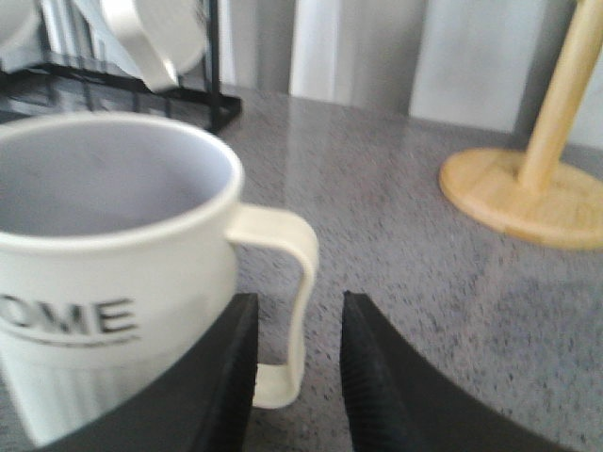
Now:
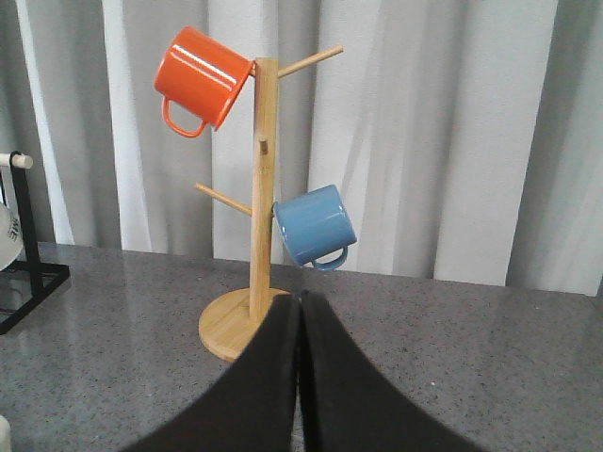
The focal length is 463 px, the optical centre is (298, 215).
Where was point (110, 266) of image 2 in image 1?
[287, 110]
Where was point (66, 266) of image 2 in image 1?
[237, 101]
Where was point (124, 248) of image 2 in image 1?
[296, 94]
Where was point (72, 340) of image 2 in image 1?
[274, 180]
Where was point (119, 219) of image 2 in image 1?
[291, 56]
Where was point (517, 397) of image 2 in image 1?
out of view
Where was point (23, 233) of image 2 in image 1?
[209, 27]
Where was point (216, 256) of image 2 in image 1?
[415, 114]
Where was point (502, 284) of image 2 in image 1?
out of view
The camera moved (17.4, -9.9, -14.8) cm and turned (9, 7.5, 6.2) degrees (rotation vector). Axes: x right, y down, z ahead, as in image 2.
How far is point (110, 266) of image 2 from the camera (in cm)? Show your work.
Match in image 1: (287, 110)
Lens distortion: small
Corrected for the turn = (287, 110) rotated by (-9, -7.5, -6.2) degrees = (219, 189)
Shift in x = 219 - 110 = 109 px
Pixels from centre = 219 - 298 = -79 px
Depth = (focal length * move right - pixels from centre * move ahead) / shift = (463 * 17.4 - (-79) * (-14.8)) / 109 = (8056.2 - 1169.2) / 109 = 6887 / 109 = 63.2 cm
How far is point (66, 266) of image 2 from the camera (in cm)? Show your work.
Match in image 1: (237, 101)
Lens distortion: small
Corrected for the turn = (237, 101) rotated by (-9, -7.5, -6.2) degrees = (168, 184)
Shift in x = 168 - 66 = 102 px
Pixels from centre = 168 - 298 = -130 px
Depth = (focal length * move right - pixels from centre * move ahead) / shift = (463 * 17.4 - (-130) * (-14.8)) / 102 = (8056.2 - 1924) / 102 = 6132.2 / 102 = 60.1 cm
